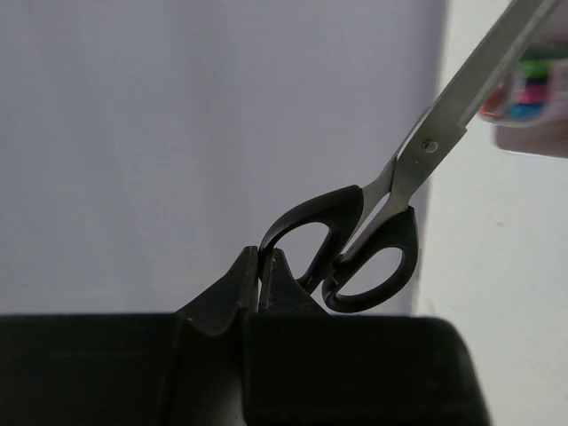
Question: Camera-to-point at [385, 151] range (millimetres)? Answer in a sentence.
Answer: The distance from the camera to the point at [385, 151] is 579mm.

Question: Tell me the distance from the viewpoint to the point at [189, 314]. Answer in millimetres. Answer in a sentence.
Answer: The distance from the camera to the point at [189, 314] is 78mm.

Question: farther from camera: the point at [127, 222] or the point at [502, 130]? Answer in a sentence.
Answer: Seen from the camera, of the point at [127, 222] and the point at [502, 130] the further one is the point at [127, 222].

